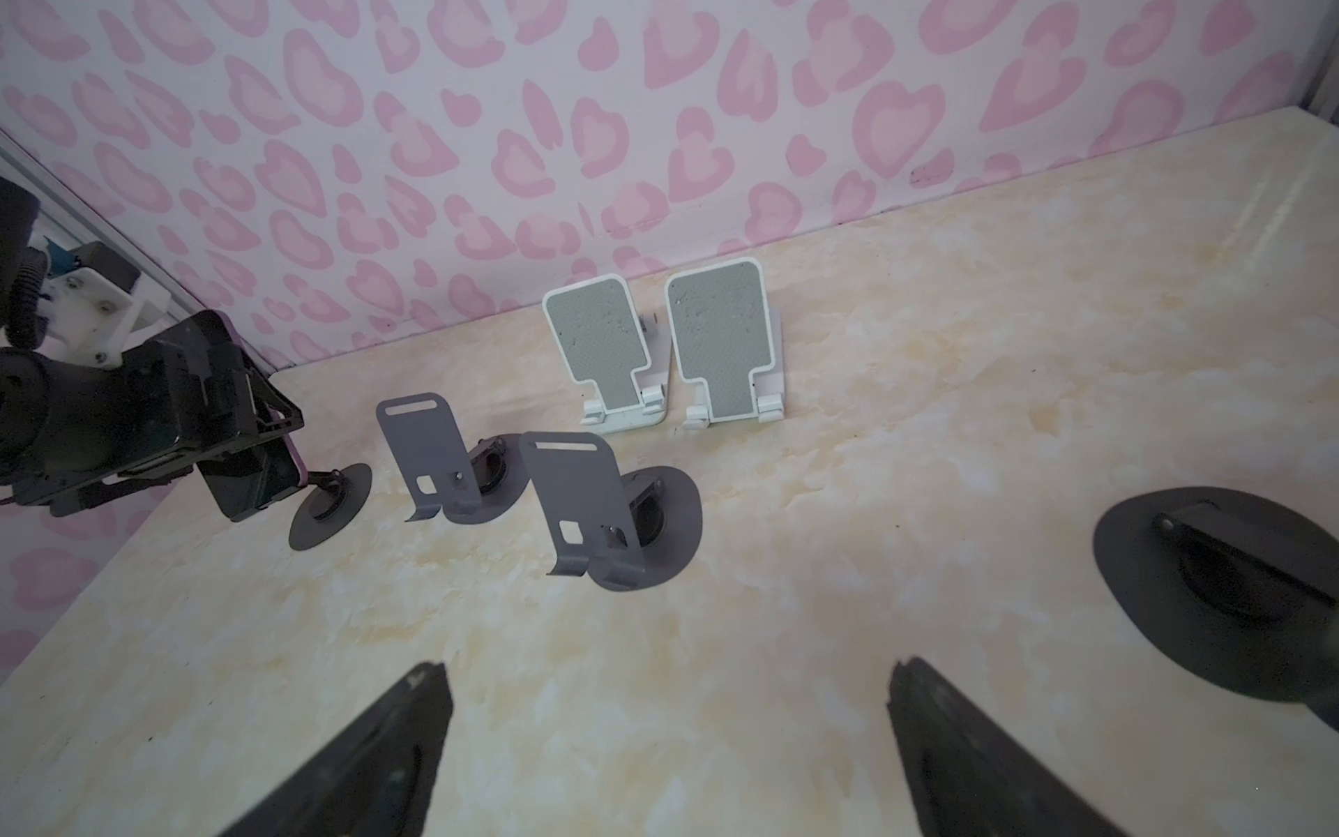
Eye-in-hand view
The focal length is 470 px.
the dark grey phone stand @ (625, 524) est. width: 0.098 m
